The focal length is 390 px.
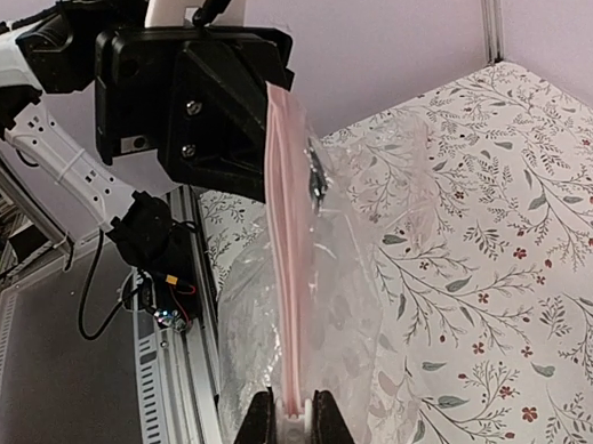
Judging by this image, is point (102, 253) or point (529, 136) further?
point (102, 253)

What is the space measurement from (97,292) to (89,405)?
21.6 cm

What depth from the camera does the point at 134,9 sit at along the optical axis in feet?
0.597

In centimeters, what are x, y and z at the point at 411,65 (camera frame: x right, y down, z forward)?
(23.7, -31.7, 72.7)

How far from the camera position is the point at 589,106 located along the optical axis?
0.556 meters

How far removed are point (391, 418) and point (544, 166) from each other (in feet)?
1.368

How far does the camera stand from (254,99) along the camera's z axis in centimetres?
13.7

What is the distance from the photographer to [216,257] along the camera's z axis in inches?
23.14

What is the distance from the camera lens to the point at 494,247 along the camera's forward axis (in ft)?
1.467

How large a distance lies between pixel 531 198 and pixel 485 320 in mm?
200

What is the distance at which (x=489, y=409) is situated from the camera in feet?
1.073

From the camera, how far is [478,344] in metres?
0.377

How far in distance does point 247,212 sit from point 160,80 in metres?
0.491

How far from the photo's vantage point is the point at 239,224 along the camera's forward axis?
2.044ft

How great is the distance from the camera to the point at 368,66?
2.301 ft

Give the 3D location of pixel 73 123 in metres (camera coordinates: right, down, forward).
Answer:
(-0.389, -0.169, 0.589)

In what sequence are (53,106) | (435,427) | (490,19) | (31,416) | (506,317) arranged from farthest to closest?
(490,19) → (53,106) → (31,416) → (506,317) → (435,427)

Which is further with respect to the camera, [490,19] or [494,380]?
[490,19]

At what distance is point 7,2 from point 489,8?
35.53 inches

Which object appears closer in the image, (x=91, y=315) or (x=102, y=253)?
(x=91, y=315)

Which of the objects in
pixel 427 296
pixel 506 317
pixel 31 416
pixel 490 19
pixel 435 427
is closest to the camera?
pixel 435 427

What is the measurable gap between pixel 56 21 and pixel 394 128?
570 millimetres

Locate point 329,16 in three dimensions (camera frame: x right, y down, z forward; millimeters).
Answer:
(59, -358, 614)
